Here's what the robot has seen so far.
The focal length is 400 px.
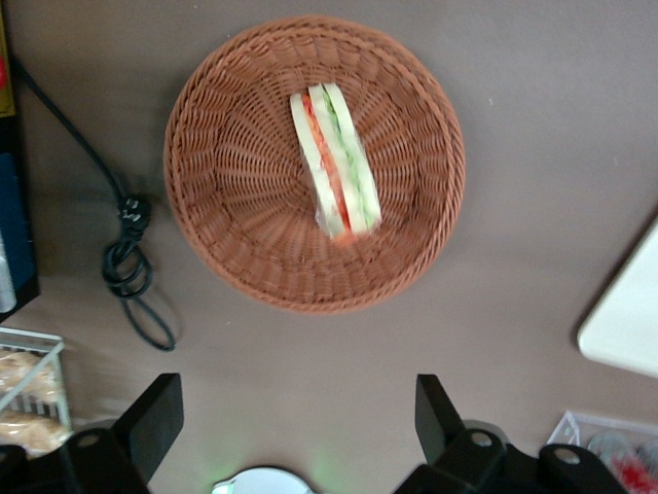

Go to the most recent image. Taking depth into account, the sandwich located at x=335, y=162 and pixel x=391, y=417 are 16.6 inches apart.
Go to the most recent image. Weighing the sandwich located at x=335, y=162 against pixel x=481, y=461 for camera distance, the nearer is pixel x=481, y=461.
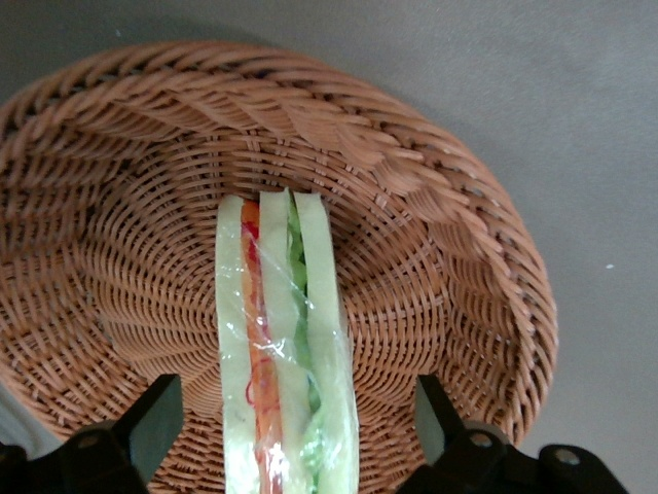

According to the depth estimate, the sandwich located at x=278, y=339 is 6.2 inches from the camera.
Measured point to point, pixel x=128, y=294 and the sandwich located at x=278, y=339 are 5.1 inches apart.
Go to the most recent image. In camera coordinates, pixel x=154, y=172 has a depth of 7.8 inches.
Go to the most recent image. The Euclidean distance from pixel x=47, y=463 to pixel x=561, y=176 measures 8.7 inches.
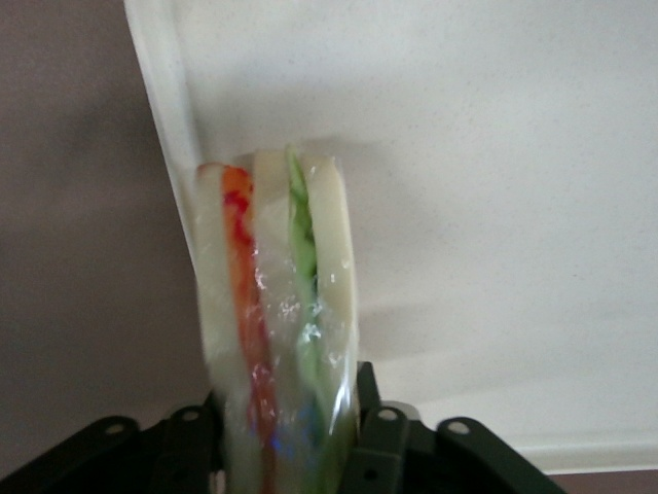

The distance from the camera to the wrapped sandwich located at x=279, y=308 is 4.7 inches.
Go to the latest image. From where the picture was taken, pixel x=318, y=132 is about 5.9 inches away.
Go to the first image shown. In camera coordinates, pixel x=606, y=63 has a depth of 14.9 inches.
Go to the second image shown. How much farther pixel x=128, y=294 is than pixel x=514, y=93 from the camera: 2.6 inches.
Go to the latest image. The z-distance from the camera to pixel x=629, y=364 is 8.0 inches.
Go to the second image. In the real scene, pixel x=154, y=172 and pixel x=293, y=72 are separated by 4.1 inches, point to point.
